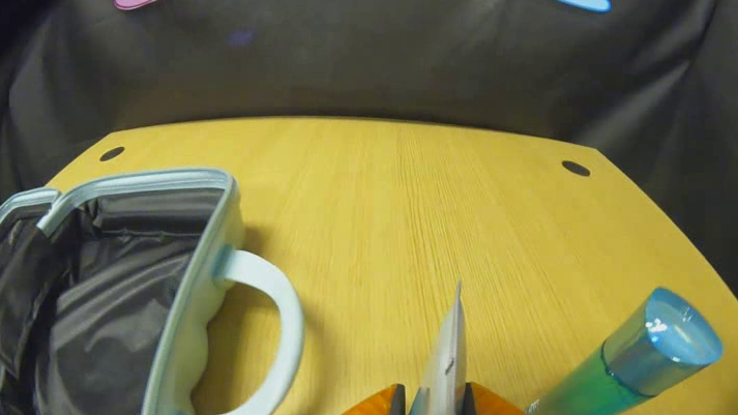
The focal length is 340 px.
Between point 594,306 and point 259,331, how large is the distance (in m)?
0.29

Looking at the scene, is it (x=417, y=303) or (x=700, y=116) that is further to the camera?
(x=700, y=116)

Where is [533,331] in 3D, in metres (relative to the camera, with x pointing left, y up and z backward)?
(-0.126, -0.109, -0.217)

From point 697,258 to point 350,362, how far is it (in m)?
0.50

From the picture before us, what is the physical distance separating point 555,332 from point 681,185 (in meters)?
0.81

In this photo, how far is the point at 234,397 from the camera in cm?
16.9

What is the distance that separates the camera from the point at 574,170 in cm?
48.6

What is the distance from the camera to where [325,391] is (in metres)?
0.18

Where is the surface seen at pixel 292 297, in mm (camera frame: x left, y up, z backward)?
(49, -61, -193)

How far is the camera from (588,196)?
0.41 metres

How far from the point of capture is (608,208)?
0.39 metres

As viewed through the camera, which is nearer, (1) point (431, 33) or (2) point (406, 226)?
(2) point (406, 226)

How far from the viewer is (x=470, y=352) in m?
0.20

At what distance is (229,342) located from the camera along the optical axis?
206 mm

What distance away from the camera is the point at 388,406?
108 mm

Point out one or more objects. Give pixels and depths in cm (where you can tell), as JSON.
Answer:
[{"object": "white sachet", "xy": [440, 392], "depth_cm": 9.8}, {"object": "wooden table", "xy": [399, 216], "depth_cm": 34.3}, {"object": "blue-capped bottle", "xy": [626, 373], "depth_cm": 8.6}, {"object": "open suitcase", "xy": [88, 329]}]

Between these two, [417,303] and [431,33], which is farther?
[431,33]

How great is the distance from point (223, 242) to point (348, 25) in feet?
1.47
